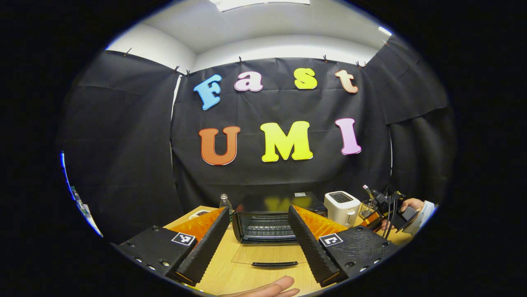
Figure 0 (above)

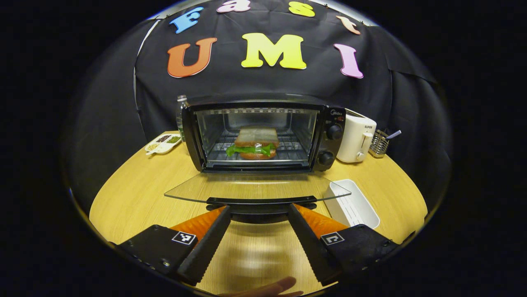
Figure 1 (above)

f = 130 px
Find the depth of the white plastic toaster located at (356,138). Estimated at 280 mm.
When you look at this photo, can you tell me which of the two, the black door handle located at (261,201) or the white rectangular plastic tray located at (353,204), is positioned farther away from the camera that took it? the white rectangular plastic tray
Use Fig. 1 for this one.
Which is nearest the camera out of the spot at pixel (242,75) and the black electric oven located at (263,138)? The black electric oven located at (263,138), I think.
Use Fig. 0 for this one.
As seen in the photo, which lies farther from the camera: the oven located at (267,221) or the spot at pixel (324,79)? The spot at pixel (324,79), it's more distant.
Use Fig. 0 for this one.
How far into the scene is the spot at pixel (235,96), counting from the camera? It's about 887 mm away.
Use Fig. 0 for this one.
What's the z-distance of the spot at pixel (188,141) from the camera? Roughly 865 mm from the viewpoint.
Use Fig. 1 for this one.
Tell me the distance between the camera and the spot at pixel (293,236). Roughly 169 mm from the viewpoint.
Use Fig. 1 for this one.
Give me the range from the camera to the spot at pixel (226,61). That's 488 mm.
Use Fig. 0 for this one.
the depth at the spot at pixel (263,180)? Around 801 mm.
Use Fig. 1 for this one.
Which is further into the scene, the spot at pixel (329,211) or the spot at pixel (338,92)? The spot at pixel (338,92) sits farther back.
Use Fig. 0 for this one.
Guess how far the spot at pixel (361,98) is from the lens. Close to 713 mm.
